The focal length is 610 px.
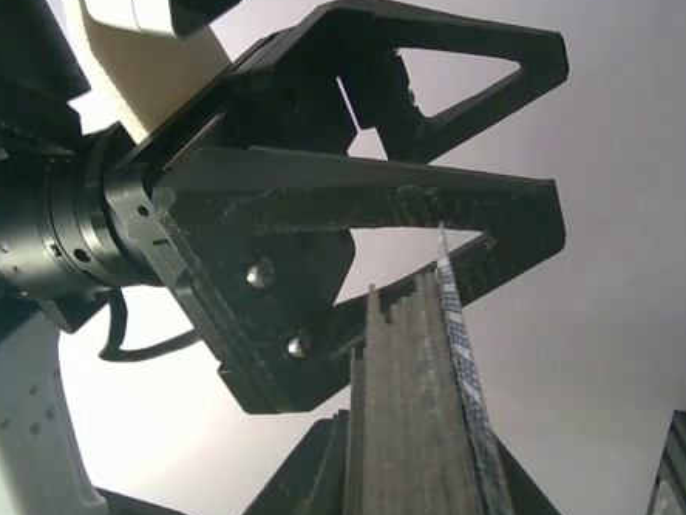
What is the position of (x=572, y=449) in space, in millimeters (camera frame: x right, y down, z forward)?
(235, 196, 608)

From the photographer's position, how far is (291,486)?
0.072m

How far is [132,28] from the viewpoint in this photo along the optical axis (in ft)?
0.473

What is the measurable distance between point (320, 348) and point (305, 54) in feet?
0.320

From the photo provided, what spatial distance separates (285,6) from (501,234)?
1.749ft

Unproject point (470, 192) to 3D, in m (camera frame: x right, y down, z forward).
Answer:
(0.025, -0.013, 0.119)

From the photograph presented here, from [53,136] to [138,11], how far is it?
3.04 inches

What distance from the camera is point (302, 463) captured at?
7.8 centimetres

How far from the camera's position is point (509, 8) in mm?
535

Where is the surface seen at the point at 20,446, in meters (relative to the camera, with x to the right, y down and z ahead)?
(-0.151, 0.089, 0.295)

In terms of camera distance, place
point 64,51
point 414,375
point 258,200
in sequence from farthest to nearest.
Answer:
point 64,51 > point 258,200 > point 414,375

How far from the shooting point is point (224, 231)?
12.4 cm

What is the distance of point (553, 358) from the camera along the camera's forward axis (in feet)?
1.946

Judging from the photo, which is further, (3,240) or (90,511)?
(90,511)

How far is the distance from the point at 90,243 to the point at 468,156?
0.436m

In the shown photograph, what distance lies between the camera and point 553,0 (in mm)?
523

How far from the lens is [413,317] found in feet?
0.358

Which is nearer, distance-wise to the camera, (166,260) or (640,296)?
(166,260)

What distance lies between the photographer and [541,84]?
193 mm

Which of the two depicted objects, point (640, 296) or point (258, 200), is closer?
point (258, 200)

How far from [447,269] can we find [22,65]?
159 millimetres

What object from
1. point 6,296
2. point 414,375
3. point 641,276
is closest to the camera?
point 414,375

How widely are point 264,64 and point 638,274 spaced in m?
0.488
